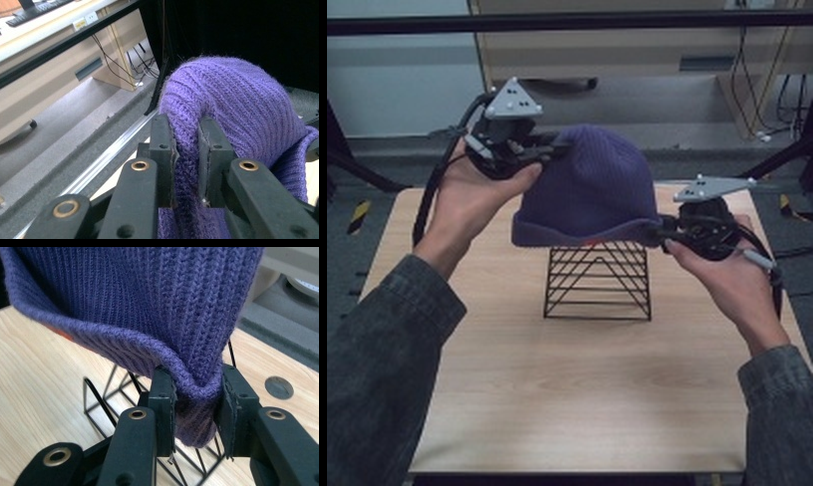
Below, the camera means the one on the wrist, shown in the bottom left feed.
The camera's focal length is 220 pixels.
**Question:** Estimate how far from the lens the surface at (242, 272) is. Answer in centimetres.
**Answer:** Roughly 6.4 cm.

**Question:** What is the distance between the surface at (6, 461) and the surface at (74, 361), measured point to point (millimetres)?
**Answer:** Straight line: 180 mm.

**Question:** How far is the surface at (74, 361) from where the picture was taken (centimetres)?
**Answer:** It's about 40.8 cm away.

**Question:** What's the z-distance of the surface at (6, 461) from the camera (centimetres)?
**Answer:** Maybe 29.8 cm.

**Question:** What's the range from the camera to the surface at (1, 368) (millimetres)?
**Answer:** Depth: 400 mm.

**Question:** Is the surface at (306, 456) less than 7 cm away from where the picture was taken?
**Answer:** yes

